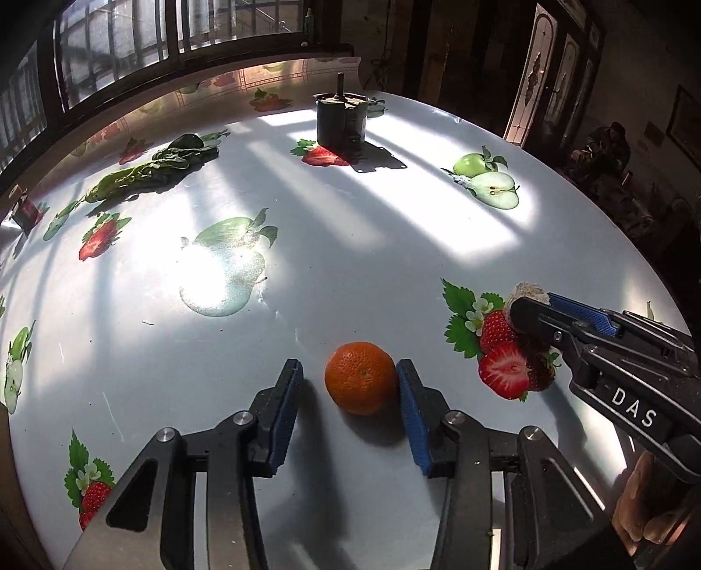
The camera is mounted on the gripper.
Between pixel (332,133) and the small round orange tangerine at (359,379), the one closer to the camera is the small round orange tangerine at (359,379).
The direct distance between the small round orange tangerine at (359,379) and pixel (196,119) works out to 502 mm.
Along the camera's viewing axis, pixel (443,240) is 185 mm out.
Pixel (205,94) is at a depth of 330 mm.
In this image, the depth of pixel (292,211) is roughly 196 mm.
